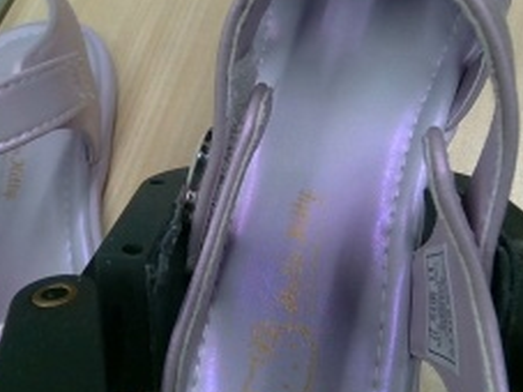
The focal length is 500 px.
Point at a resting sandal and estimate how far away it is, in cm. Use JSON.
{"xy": [365, 38], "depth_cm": 9.6}
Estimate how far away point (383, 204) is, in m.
0.092
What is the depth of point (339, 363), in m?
0.084
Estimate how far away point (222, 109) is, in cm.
9.1
